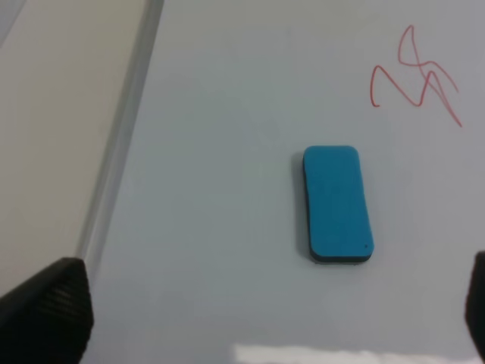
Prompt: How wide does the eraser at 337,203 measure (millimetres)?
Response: Around 50 millimetres, I'd say.

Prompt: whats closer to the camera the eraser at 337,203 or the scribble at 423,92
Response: The eraser, I think.

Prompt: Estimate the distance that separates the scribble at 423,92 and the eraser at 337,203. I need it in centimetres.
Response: Roughly 17.5 centimetres in a straight line.

